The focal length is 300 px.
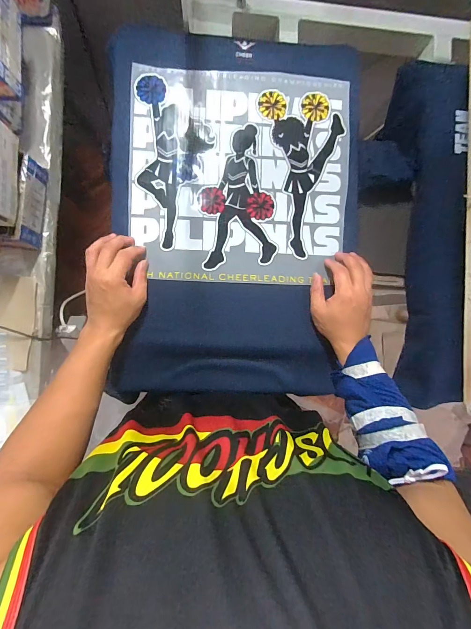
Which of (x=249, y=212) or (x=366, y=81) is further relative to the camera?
(x=366, y=81)

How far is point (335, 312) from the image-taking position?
46.9cm

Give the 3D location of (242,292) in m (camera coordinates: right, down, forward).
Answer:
(0.011, -0.038, 0.512)

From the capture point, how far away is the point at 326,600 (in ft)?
0.55

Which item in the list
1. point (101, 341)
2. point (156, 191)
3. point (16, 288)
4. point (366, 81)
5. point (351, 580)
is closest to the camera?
point (351, 580)

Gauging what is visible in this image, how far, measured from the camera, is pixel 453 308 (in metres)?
0.53

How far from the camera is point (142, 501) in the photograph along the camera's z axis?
217 millimetres

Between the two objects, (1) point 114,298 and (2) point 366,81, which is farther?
(2) point 366,81

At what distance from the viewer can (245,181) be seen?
51.3 cm

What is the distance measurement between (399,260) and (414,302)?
0.10 meters

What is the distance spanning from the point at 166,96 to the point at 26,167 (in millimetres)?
282

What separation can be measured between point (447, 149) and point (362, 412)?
1.678 ft

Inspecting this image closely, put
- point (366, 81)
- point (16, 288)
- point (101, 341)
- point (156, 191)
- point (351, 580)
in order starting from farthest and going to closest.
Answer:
point (366, 81), point (16, 288), point (156, 191), point (101, 341), point (351, 580)

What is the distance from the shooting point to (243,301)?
0.51 m

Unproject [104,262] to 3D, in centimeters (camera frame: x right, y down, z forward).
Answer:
(-19.2, -7.6, 44.3)

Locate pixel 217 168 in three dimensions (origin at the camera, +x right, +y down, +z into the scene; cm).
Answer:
(-3.0, -24.5, 51.1)

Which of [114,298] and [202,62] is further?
[202,62]

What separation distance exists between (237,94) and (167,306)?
1.239 ft

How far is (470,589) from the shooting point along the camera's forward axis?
0.19m

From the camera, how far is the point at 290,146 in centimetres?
52.2

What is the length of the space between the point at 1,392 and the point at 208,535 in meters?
0.61

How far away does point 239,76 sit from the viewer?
20.21 inches

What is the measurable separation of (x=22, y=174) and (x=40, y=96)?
219 millimetres
